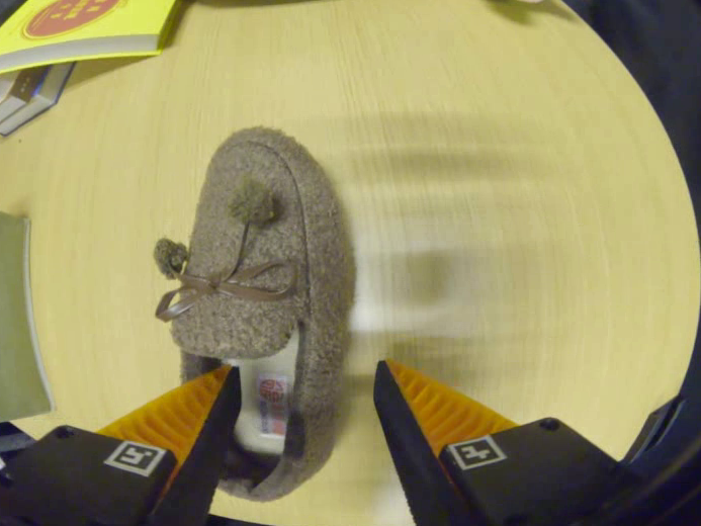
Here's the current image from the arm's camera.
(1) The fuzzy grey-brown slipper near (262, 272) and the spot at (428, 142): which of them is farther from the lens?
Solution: the spot at (428, 142)
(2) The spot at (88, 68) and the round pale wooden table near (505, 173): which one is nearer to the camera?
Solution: the round pale wooden table near (505, 173)
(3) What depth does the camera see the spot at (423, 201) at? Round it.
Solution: 8 inches
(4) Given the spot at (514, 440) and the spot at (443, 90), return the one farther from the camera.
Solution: the spot at (443, 90)
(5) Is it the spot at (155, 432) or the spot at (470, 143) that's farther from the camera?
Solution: the spot at (470, 143)
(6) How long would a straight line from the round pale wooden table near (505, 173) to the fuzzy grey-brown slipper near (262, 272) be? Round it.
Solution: 7 inches
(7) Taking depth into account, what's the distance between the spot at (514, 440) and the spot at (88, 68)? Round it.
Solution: 24 inches
